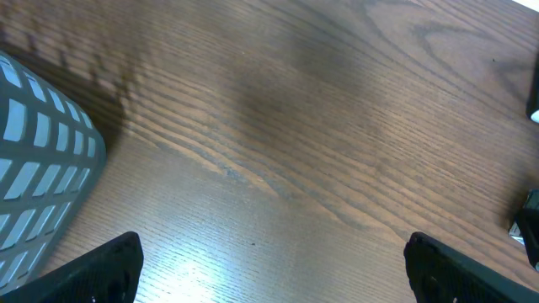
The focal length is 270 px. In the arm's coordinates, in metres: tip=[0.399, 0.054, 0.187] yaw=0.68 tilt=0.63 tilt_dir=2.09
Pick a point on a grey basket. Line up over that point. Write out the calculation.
Grey basket: at (53, 156)
Spot straight below the gripper: (247, 214)
Gap right in the picture ≈ -0.137 m
Gap up in the picture ≈ 0.042 m
Picture right, in the arm's axes = (cos(yaw), sin(yaw)) = (cos(0.68), sin(0.68)) = (0.778, 0.629)
Picture up, in the arm's axes = (-sin(yaw), cos(yaw)) = (-0.629, 0.778)
Move = gap right × picture right + gap up × picture up = -0.137 × (0.778, 0.629) + 0.042 × (-0.629, 0.778) = (-0.133, -0.053) m
Target = tip + move = (0.399, 0.054) + (-0.133, -0.053) = (0.266, 0.001) m
Distance to move = √((-0.133)² + (-0.053)²) = 0.143 m
Lined up already (within 0.02 m)? 0.143 ≥ 0.02, so no
